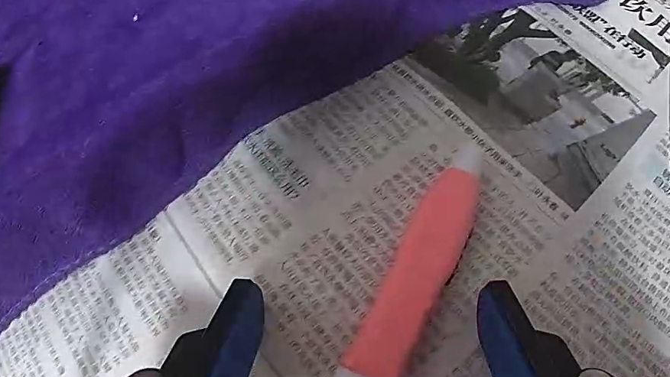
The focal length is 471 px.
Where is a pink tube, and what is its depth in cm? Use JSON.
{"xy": [417, 275], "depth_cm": 11.8}
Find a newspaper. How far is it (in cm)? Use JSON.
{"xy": [608, 290], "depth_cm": 12.3}
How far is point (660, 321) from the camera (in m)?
0.12
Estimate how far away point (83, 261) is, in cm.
12.8
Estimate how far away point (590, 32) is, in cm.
17.8
